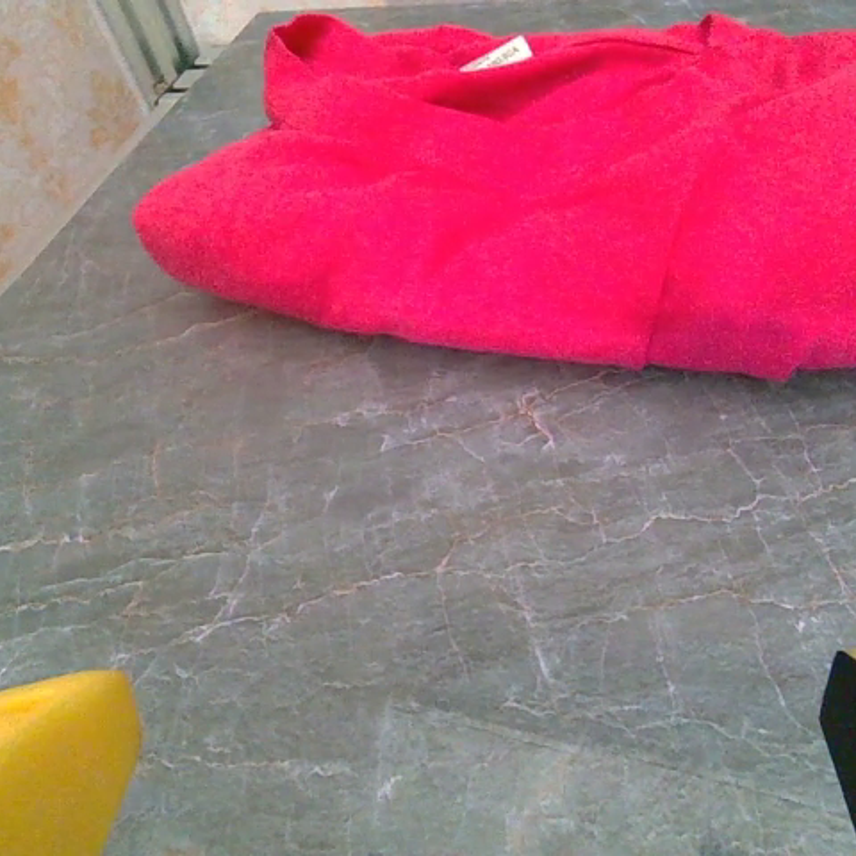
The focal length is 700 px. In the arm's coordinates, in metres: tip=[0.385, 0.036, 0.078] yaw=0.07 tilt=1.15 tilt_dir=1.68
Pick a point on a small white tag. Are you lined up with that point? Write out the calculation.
Small white tag: pixel (496, 54)
Spot straight below the gripper: (509, 802)
Error right in the image ≈ 0.006 m
Error up in the image ≈ 0.220 m
Image right, in the arm's axes = (cos(yaw), sin(yaw)) = (cos(0.07), sin(0.07)) = (0.998, 0.070)
Image up, in the arm's axes = (-sin(yaw), cos(yaw)) = (-0.070, 0.998)
Move = error right · image right + error up · image up = 0.006 · (0.998, 0.070) + 0.220 · (-0.070, 0.998) = (-0.009, 0.220) m
Goal = tip + move = (0.385, 0.036) + (-0.009, 0.220) = (0.376, 0.256) m
Distance to move = √((-0.009)² + 0.220²) = 0.220 m
Lined up (within 0.02 m)? 0.220 ≥ 0.02, so no
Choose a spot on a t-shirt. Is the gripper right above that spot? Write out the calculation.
T-shirt: pixel (585, 198)
Spot straight below the gripper: (509, 802)
Error right in the image ≈ 0.029 m
Error up in the image ≈ 0.144 m
Image right, in the arm's axes = (cos(yaw), sin(yaw)) = (cos(0.07), sin(0.07)) = (0.998, 0.070)
Image up, in the arm's axes = (-sin(yaw), cos(yaw)) = (-0.070, 0.998)
Move = error right · image right + error up · image up = 0.029 · (0.998, 0.070) + 0.144 · (-0.070, 0.998) = (0.019, 0.146) m
Goal = tip + move = (0.385, 0.036) + (0.019, 0.146) = (0.404, 0.182) m
Distance to move = √(0.019² + 0.146²) = 0.147 m
Lined up (within 0.02 m)? 0.147 ≥ 0.02, so no
